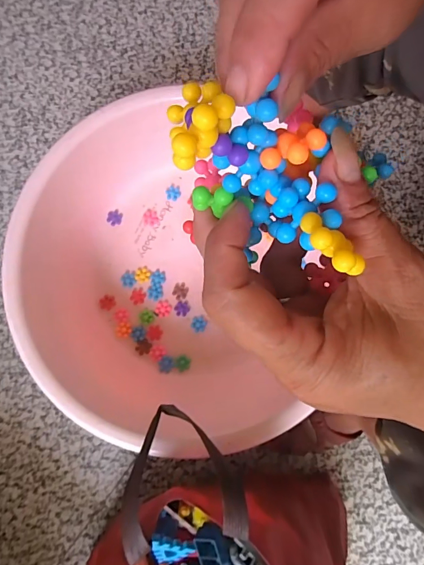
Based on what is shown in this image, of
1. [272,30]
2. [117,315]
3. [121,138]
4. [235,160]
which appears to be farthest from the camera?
[117,315]

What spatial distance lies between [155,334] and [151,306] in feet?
0.165

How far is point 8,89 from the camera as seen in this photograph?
692 millimetres

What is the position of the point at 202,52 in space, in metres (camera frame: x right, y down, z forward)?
(-0.018, -0.457, 0.686)

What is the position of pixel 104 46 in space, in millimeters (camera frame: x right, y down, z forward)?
(-210, -470, 693)

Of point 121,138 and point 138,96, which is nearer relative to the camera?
point 138,96

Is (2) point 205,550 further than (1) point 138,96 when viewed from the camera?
No

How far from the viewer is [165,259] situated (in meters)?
0.677

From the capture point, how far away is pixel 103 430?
50.6cm

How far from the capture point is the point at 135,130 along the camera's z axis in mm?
557

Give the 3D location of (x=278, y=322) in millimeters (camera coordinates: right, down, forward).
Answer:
(23, 12, 128)

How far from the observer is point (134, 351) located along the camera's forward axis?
2.184 ft

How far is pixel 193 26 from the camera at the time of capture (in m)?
0.690

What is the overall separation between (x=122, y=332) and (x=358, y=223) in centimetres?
58.0

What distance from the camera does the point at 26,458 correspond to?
68.0cm

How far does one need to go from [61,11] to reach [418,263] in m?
0.866

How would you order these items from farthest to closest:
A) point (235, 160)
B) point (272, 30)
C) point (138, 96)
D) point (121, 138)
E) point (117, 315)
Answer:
1. point (117, 315)
2. point (121, 138)
3. point (138, 96)
4. point (235, 160)
5. point (272, 30)

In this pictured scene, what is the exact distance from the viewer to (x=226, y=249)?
131 mm

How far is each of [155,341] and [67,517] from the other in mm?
313

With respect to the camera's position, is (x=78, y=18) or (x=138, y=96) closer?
(x=138, y=96)

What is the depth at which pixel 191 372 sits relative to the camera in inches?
25.96

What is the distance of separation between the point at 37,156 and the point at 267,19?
2.283 ft

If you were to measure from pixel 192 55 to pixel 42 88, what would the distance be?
295mm
